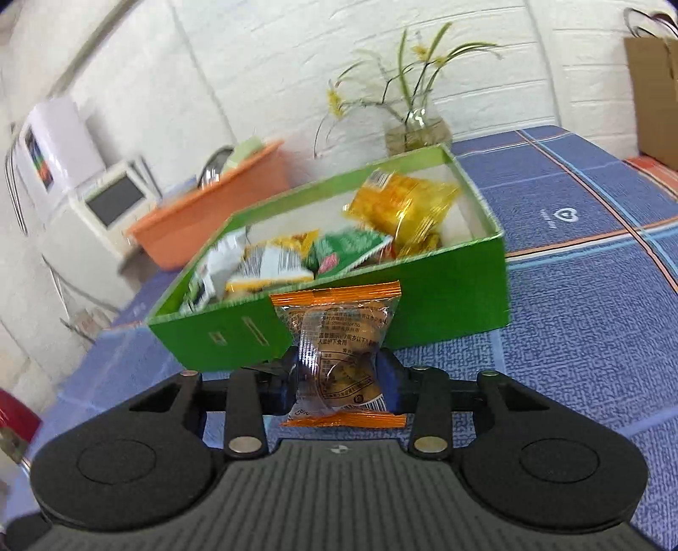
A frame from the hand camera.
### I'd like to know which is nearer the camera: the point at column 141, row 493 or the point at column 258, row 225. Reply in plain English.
In the comparison between the point at column 141, row 493 and the point at column 258, row 225, the closer to the camera is the point at column 141, row 493.

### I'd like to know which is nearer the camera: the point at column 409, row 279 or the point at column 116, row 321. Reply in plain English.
In the comparison between the point at column 409, row 279 and the point at column 116, row 321, the closer to the camera is the point at column 409, row 279.

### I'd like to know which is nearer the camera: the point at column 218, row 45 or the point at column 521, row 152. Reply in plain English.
In the comparison between the point at column 218, row 45 and the point at column 521, row 152, the closer to the camera is the point at column 521, row 152.

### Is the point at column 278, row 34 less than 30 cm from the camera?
nope

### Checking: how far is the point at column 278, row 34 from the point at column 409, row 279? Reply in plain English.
The straight-line distance between the point at column 278, row 34 and the point at column 409, row 279 is 57.9 cm.

